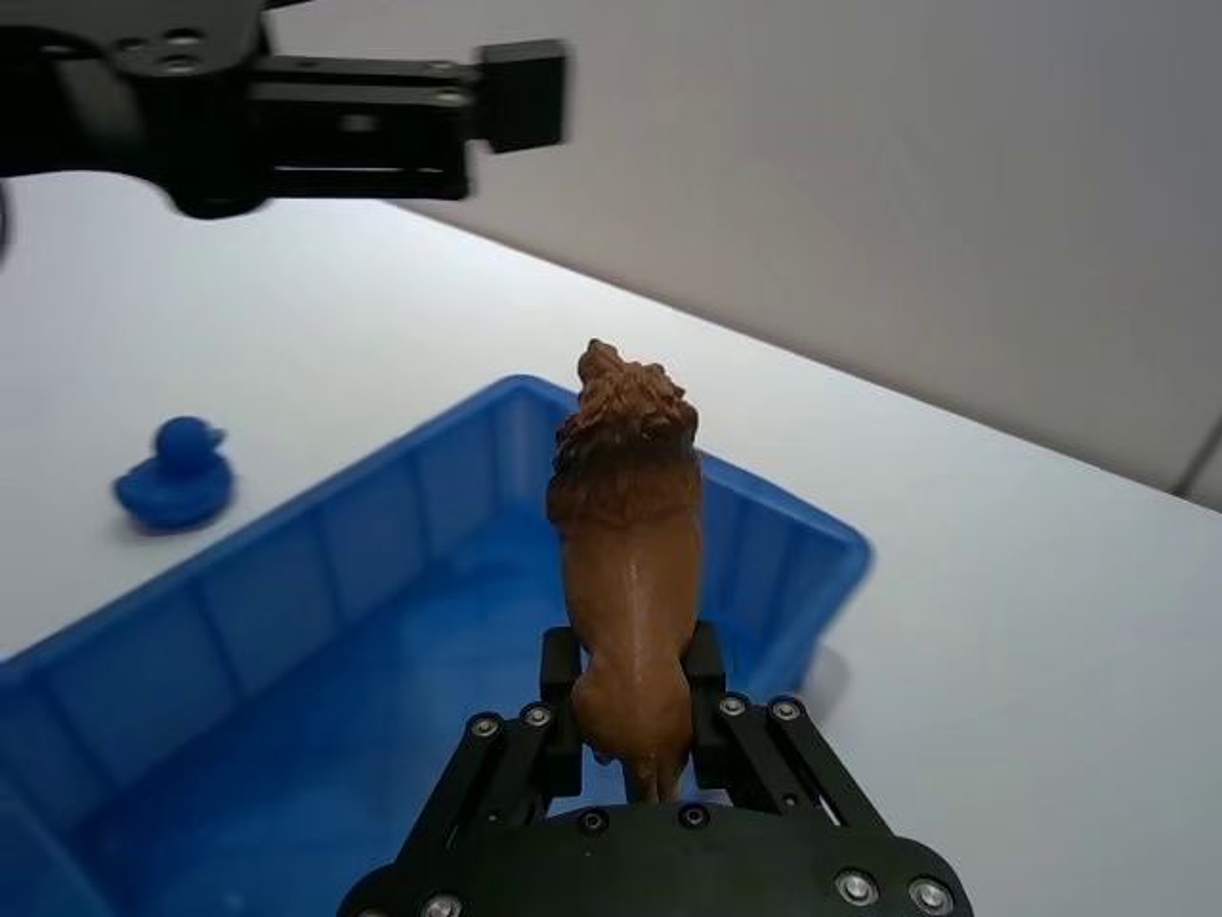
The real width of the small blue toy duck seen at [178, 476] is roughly 4.1 cm.
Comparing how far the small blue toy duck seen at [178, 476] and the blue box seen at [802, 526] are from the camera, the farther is the small blue toy duck.
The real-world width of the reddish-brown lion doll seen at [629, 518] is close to 2.9 cm.
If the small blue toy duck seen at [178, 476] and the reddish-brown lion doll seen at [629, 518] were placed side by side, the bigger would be the reddish-brown lion doll.
